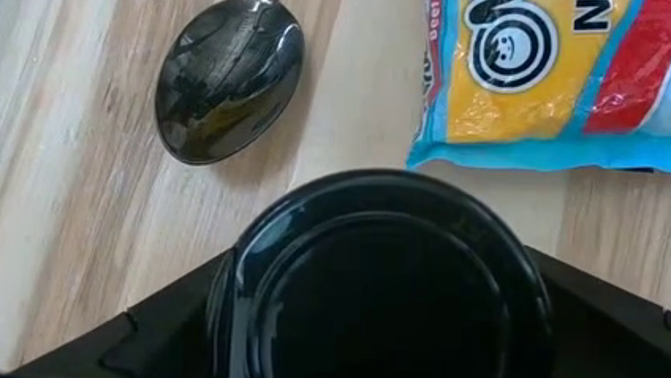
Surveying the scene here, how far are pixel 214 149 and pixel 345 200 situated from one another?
0.264 ft

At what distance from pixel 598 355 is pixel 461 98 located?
0.279 feet

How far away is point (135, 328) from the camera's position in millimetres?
69

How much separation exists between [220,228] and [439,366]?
0.11 meters

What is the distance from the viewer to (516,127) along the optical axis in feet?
0.47

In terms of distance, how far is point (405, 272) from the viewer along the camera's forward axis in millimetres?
72

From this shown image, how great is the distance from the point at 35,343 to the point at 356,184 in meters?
0.15

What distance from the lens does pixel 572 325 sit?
0.08m

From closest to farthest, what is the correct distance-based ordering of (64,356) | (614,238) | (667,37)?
1. (64,356)
2. (667,37)
3. (614,238)

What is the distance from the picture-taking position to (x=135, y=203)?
17.3 centimetres

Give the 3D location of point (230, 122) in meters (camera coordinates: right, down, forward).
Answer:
(-0.029, -0.019, 0.143)

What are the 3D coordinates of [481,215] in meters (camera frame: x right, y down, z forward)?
(0.021, 0.004, 0.073)

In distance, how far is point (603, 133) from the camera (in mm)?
145

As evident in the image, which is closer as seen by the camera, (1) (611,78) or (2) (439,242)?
(2) (439,242)

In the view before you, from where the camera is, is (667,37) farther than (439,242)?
Yes

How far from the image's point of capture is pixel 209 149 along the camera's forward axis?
0.14m

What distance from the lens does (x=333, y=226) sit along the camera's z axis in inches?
2.85

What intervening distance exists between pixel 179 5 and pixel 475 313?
156 millimetres

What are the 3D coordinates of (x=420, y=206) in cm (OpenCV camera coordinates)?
(1.2, 0.2, 7.3)

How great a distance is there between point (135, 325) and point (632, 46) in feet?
0.43

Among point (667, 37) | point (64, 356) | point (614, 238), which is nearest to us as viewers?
point (64, 356)

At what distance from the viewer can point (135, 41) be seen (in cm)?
17.9

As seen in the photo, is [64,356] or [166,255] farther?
[166,255]
